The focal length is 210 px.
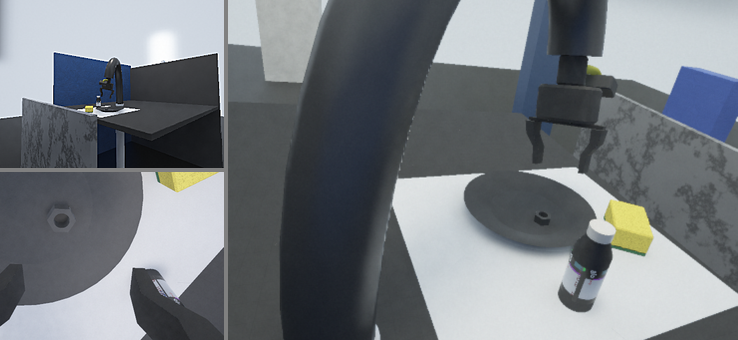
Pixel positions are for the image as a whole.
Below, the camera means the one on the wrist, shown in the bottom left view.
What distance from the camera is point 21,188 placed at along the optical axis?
0.631 feet

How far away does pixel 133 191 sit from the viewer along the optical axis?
8.27 inches

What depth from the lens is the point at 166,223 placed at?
0.27 m

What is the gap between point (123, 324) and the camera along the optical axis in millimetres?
358

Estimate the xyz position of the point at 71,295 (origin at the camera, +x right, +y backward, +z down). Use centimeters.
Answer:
(-5.1, -26.2, 5.0)

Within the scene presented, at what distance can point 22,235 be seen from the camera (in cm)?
21.8

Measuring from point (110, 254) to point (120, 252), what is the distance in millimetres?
12

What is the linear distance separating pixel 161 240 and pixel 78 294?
0.14 m

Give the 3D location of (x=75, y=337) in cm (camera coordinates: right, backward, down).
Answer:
(-6.1, -34.4, 13.4)

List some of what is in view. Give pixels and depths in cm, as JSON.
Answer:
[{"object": "plate", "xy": [15, 199], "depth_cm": 19.6}]

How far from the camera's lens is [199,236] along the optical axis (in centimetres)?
29.3

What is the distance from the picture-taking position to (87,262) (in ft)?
0.83

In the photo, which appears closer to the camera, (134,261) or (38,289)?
(38,289)

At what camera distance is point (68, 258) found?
0.25 m

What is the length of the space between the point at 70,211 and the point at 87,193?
27mm

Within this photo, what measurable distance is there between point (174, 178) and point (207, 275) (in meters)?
0.20
